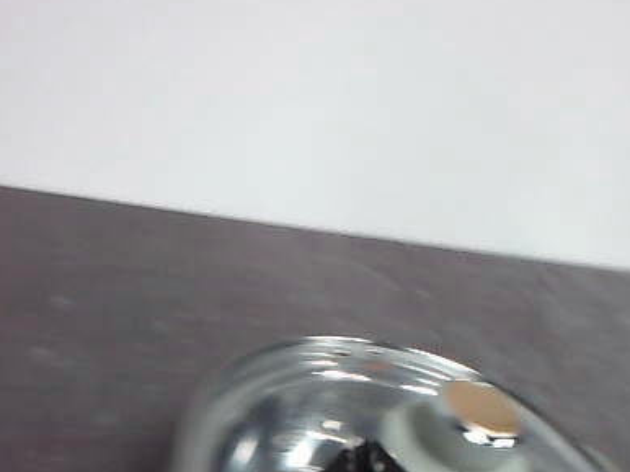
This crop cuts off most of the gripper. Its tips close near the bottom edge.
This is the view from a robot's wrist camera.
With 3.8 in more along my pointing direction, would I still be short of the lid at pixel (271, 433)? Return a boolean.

True

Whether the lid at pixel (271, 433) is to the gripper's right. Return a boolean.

False

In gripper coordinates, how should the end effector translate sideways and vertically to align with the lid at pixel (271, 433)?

1.9 in to the left; 4.8 in down

